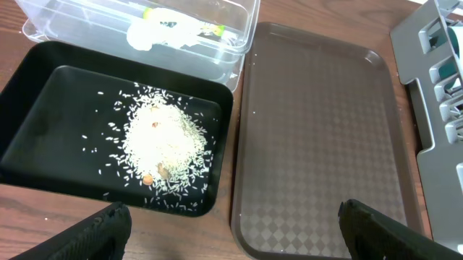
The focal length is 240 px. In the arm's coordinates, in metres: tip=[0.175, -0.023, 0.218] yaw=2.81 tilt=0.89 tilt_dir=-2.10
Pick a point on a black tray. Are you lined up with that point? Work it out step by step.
Black tray: at (43, 94)
Where the gripper would land if lowered straight down: (188, 225)
Error right in the image ≈ -0.213 m
Error up in the image ≈ 0.163 m
Image right, in the arm's axes = (cos(yaw), sin(yaw)) = (cos(2.81), sin(2.81)) = (-0.946, 0.326)
Image up, in the arm's axes = (-sin(yaw), cos(yaw)) = (-0.326, -0.946)
Move = error right × image right + error up × image up = -0.213 × (-0.946, 0.326) + 0.163 × (-0.326, -0.946) = (0.148, -0.224) m
New position = tip + move = (0.175, -0.023) + (0.148, -0.224) = (0.323, -0.247) m
Length of the move = √(0.148² + (-0.224)²) = 0.268 m
Lined up (within 0.02 m)? 0.268 ≥ 0.02, so no
